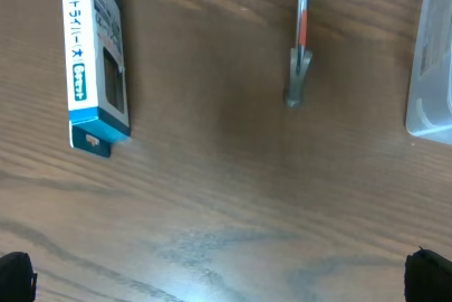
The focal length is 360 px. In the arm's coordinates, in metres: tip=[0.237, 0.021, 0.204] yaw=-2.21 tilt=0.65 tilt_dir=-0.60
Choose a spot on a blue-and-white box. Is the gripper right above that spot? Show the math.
Blue-and-white box: pixel (98, 124)
Where the gripper would land: (232, 228)
Offset right in the picture ≈ -0.095 m
Offset up in the picture ≈ 0.074 m
Picture right, in the arm's axes = (cos(yaw), sin(yaw)) = (cos(-2.21), sin(-2.21)) = (-0.597, -0.803)
Picture up, in the arm's axes = (-sin(yaw), cos(yaw)) = (0.803, -0.597)
Move = offset right × picture right + offset up × picture up = -0.095 × (-0.597, -0.803) + 0.074 × (0.803, -0.597) = (0.116, 0.032) m
New position = tip + move = (0.237, 0.021) + (0.116, 0.032) = (0.353, 0.053) m
Length of the move = √(0.116² + 0.032²) = 0.120 m
Lined up (within 0.02 m)? 0.120 ≥ 0.02, so no
